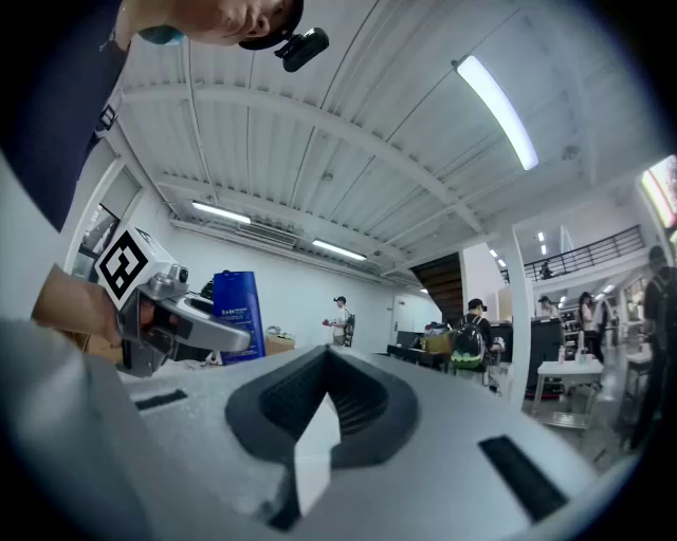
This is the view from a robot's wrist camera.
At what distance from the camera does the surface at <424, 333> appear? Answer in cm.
272 centimetres
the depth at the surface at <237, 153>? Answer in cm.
159 centimetres
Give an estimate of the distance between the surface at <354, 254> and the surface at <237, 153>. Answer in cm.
248 centimetres
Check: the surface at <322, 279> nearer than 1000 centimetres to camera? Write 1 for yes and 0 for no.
1
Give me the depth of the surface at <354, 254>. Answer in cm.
306 centimetres
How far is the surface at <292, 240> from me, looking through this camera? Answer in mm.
3227 millimetres
